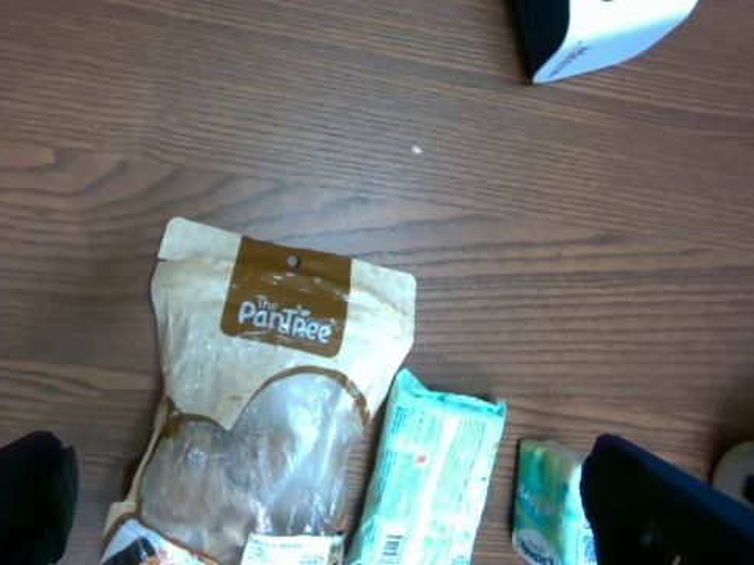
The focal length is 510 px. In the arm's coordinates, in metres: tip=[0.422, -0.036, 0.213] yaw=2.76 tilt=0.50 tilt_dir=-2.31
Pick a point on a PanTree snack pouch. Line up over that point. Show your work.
PanTree snack pouch: at (288, 320)
Going straight down, the gripper lands at: (247, 348)
Offset right in the image ≈ 0.023 m
Offset up in the image ≈ 0.015 m
Image right, in the arm's axes = (cos(yaw), sin(yaw)) = (cos(2.76), sin(2.76)) = (-0.928, 0.372)
Image up, in the arm's axes = (-sin(yaw), cos(yaw)) = (-0.372, -0.928)
Move = offset right · image right + offset up · image up = 0.023 · (-0.928, 0.372) + 0.015 · (-0.372, -0.928) = (-0.027, -0.005) m
Target = tip + move = (0.422, -0.036) + (-0.027, -0.005) = (0.395, -0.041) m
Distance to move = √((-0.027)² + (-0.005)²) = 0.027 m
Lined up before moving (within 0.02 m)? 0.027 ≥ 0.02, so no
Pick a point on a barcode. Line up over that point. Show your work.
Barcode: at (393, 540)
Going straight down, the gripper lands at: (247, 348)
Offset right in the image ≈ 0.088 m
Offset up in the image ≈ -0.118 m
Image right, in the arm's axes = (cos(yaw), sin(yaw)) = (cos(2.76), sin(2.76)) = (-0.928, 0.372)
Image up, in the arm's axes = (-sin(yaw), cos(yaw)) = (-0.372, -0.928)
Move = offset right · image right + offset up · image up = 0.088 · (-0.928, 0.372) + (-0.118) · (-0.372, -0.928) = (-0.038, 0.142) m
Target = tip + move = (0.422, -0.036) + (-0.038, 0.142) = (0.384, 0.106) m
Distance to move = √((-0.038)² + 0.142²) = 0.147 m
Lined up before moving (within 0.02 m)? 0.147 ≥ 0.02, so no
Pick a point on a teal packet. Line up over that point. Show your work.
Teal packet: at (442, 433)
Going straight down, the gripper lands at: (247, 348)
Offset right in the image ≈ 0.116 m
Offset up in the image ≈ -0.054 m
Image right, in the arm's axes = (cos(yaw), sin(yaw)) = (cos(2.76), sin(2.76)) = (-0.928, 0.372)
Image up, in the arm's axes = (-sin(yaw), cos(yaw)) = (-0.372, -0.928)
Move = offset right · image right + offset up · image up = 0.116 · (-0.928, 0.372) + (-0.054) · (-0.372, -0.928) = (-0.088, 0.093) m
Target = tip + move = (0.422, -0.036) + (-0.088, 0.093) = (0.334, 0.057) m
Distance to move = √((-0.088)² + 0.093²) = 0.128 m
Lined up before moving (within 0.02 m)? 0.128 ≥ 0.02, so no
